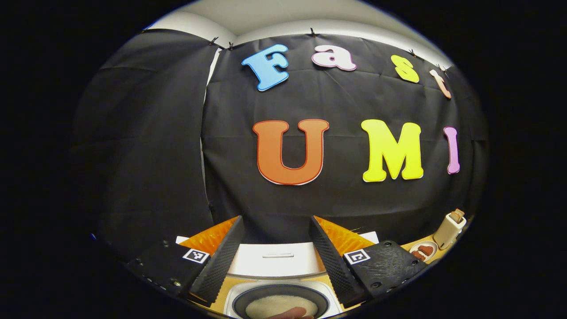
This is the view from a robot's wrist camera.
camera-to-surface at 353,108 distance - 478 millimetres.
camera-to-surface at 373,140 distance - 464 millimetres.
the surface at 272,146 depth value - 552 millimetres.
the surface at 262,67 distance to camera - 543 millimetres.
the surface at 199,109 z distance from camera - 539 millimetres.
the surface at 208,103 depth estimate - 572 millimetres.
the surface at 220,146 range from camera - 579 millimetres.
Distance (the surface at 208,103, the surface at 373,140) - 764 millimetres.
